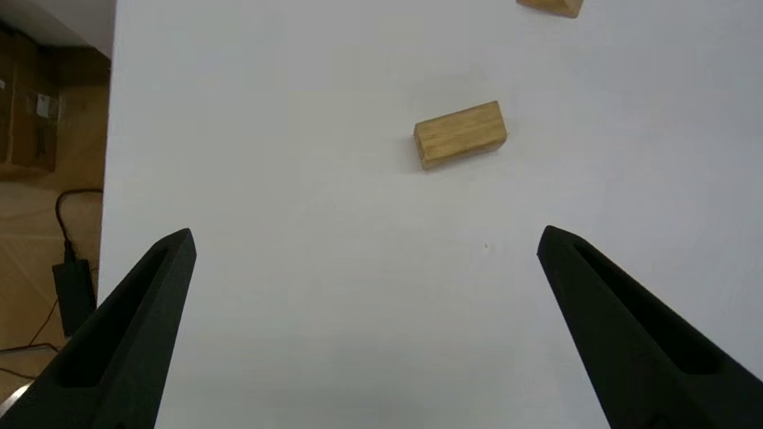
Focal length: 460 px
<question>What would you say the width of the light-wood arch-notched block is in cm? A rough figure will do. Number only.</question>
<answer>3</answer>
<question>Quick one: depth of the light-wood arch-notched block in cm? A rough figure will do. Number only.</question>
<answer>33</answer>
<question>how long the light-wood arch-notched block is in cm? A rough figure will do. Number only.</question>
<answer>6</answer>
